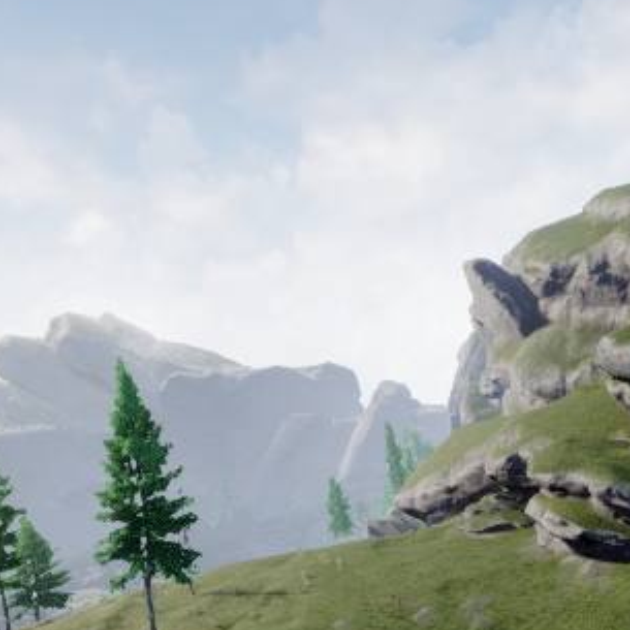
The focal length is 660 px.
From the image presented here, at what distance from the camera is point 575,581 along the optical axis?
34550 millimetres

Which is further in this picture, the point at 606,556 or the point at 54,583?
the point at 54,583

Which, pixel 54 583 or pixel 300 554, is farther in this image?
pixel 54 583

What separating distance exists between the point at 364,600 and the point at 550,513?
12.6m

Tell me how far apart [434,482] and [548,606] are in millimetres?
25725

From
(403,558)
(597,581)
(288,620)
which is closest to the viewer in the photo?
(597,581)

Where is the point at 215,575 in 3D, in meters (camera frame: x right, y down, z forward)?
(-7.75, 21.35, 54.13)

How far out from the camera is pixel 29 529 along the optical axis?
6269cm

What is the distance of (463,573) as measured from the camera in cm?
3944

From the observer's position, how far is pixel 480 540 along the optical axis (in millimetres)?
45546

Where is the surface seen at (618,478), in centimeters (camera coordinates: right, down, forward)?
(1831, 989, 3689)

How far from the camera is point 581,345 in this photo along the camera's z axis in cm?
6677

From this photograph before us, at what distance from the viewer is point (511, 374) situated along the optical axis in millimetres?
73423

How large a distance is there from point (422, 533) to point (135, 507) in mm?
26181

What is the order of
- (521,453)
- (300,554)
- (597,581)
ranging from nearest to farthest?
(597,581) → (521,453) → (300,554)

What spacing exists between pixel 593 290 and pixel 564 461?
1332 inches

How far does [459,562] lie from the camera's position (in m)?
41.4

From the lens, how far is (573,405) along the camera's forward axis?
51788 mm

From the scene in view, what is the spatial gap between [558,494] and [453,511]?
18.7m

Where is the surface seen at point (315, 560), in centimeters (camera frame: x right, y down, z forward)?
(20, 1906, 5014)

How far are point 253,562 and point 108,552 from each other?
24915mm

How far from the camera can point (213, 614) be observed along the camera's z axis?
1721 inches

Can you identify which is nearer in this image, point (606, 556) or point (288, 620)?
point (606, 556)
